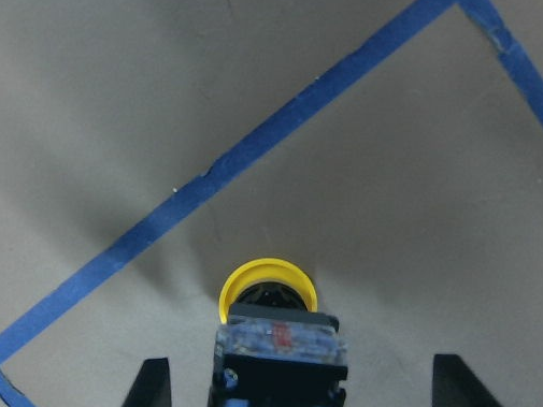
pixel <162, 315> distance from lens	20.3 cm
camera depth of pixel <75, 84>	18.5 cm
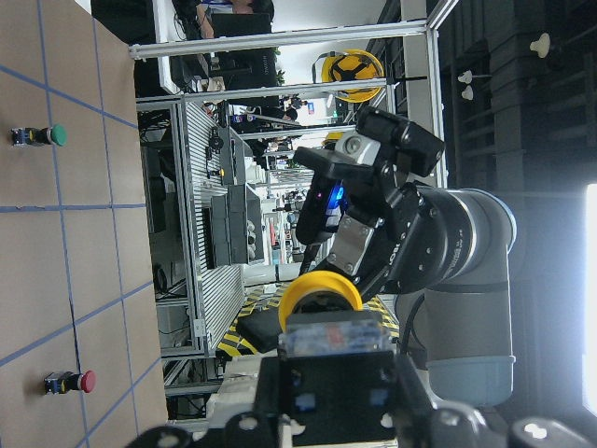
pixel <312, 371> distance from lens	13.0 cm
camera depth of pixel <356, 387>	13.1 cm
